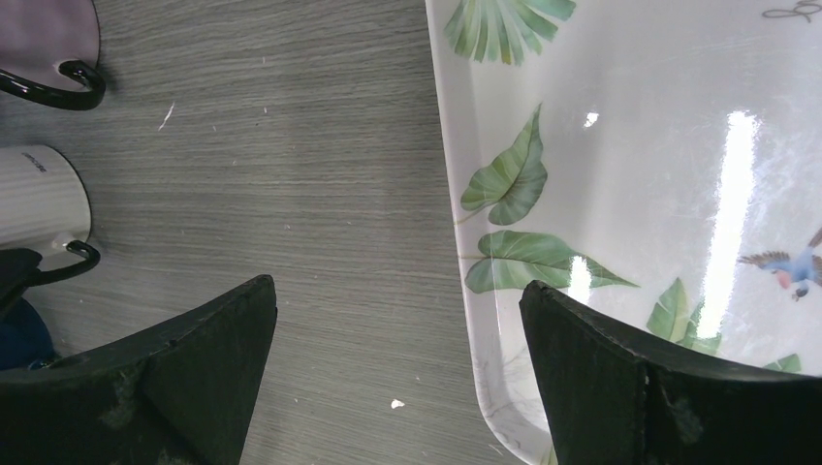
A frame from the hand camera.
[INFO] tool tip to the tray at x=631, y=194: 4.2 in
